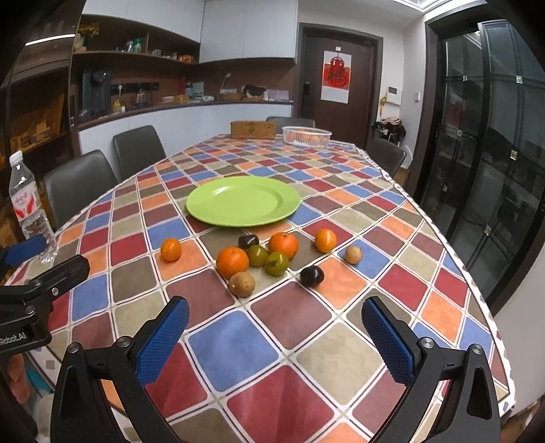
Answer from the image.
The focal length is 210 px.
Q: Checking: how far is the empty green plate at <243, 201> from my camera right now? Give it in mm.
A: Looks like 413 mm.
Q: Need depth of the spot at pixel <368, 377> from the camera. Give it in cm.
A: Around 15.1 cm.
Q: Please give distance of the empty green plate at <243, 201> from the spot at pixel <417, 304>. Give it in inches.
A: Looks like 14.0 in.
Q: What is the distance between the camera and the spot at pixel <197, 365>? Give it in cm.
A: 15.6 cm, roughly.
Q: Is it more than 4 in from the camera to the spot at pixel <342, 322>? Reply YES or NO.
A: YES
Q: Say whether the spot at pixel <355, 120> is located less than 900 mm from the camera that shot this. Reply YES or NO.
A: NO
